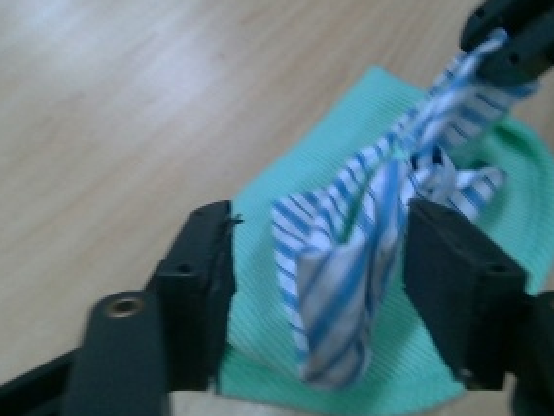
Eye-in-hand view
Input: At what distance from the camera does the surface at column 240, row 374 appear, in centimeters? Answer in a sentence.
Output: The surface at column 240, row 374 appears at a camera distance of 16.3 cm.
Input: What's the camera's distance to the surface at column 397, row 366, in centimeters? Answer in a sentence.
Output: Looking through the camera, the surface at column 397, row 366 is about 15.8 cm away.
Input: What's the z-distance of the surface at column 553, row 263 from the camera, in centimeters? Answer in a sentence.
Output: Seen from the camera, the surface at column 553, row 263 lies at a depth of 17.4 cm.
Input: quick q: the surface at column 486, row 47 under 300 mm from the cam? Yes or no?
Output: Yes
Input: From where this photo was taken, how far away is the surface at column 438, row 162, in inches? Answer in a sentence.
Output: The camera is separated from the surface at column 438, row 162 by 5.8 in.
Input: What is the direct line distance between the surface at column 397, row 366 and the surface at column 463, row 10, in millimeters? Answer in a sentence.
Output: The estimated distance from the surface at column 463, row 10 to the surface at column 397, row 366 is 233 mm.
